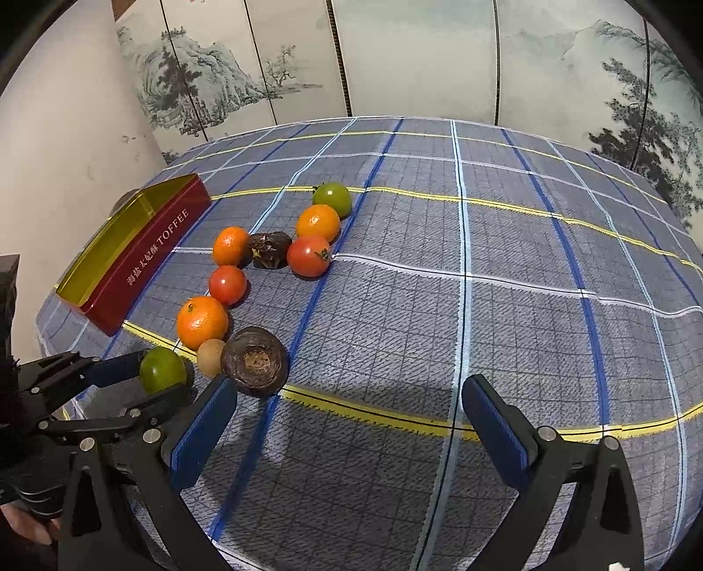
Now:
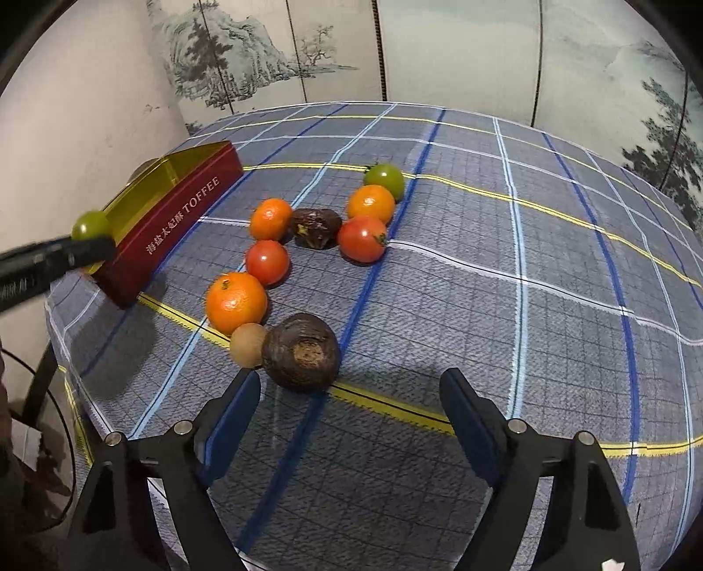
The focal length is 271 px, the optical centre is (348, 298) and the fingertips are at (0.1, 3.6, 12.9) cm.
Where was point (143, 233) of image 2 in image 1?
[123, 266]
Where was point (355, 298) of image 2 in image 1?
[303, 310]
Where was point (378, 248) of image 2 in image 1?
[320, 263]
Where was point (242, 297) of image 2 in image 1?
[205, 317]
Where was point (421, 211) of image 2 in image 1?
[366, 222]
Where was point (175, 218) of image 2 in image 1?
[151, 251]
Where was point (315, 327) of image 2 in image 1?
[262, 338]
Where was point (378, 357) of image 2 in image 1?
[321, 361]
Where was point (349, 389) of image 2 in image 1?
[297, 391]
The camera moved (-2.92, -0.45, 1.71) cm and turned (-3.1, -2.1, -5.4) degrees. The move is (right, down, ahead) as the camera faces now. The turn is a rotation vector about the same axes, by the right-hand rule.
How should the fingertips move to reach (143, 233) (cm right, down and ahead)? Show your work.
In image 1: (123, 266)
Lens distortion: too large to triangulate
Depth ≈ 19.5 cm
Right of the camera ≈ -19.4 cm
Down from the camera ≈ -6.1 cm
Offset = (right, down, depth) - fingertips = (-19.4, -6.1, 19.5) - (0.1, 3.6, 12.9) = (-19.5, -9.7, 6.6) cm
Would closing now pinch that exact spot? no
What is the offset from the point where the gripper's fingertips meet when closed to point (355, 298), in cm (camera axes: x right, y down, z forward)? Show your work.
In image 1: (303, 310)
Lens distortion: small
Without the rotation = (303, 310) rotated by (3.1, 2.1, 5.4) degrees = (313, 292)
Shift in x = 313 - 355 = -42 px
Pixels from centre = 313 - 348 = -35 px
Depth = (focal length * move right - pixels from centre * move ahead) / shift = (271 * (-2.92) - (-35) * 1.71) / (-42) = (-791.32 - (-59.85)) / (-42) = -731.47 / (-42) = 17.4 cm
Right of the camera = (x - centre x) * depth / focal length = (355 - 348) * 17.4 / 271 = 0.4 cm
Down from the camera = (y - centre y) * depth / focal length = (298 - 298) * 17.4 / 271 = 0.0 cm
Offset = (right, down, depth) - fingertips = (0.4, 0.0, 17.4) - (0.1, 3.6, 12.9) = (0.3, -3.6, 4.5) cm
Would closing now pinch that exact spot? no
